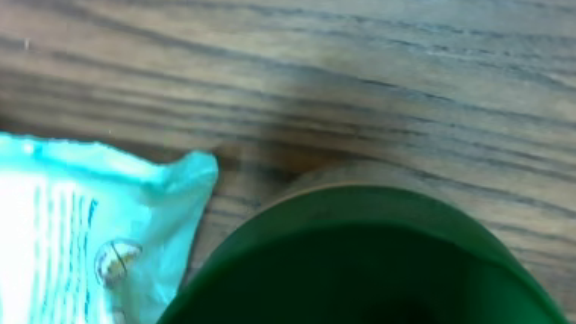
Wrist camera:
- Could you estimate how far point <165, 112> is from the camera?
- Approx. 15.1 cm.
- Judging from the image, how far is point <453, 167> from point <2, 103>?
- Approx. 13.4 cm.
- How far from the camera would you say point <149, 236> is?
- Approx. 13.0 cm.
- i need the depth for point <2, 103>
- Approx. 15.7 cm.
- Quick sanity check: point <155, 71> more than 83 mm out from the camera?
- Yes.
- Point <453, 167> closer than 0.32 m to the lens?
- Yes.
